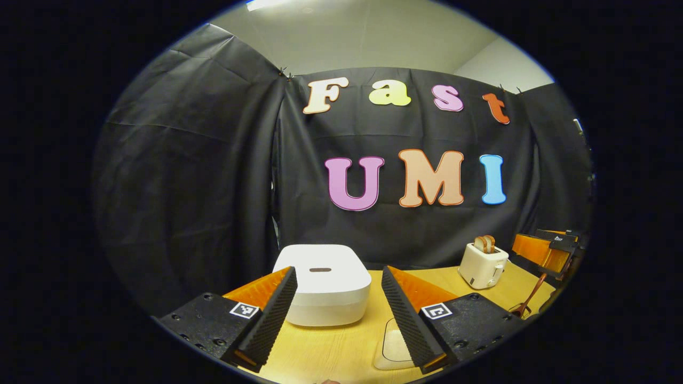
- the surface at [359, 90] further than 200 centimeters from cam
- no
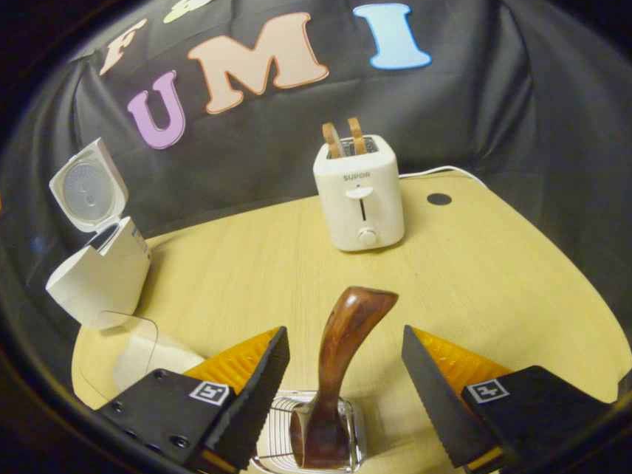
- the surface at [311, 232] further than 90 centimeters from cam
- no
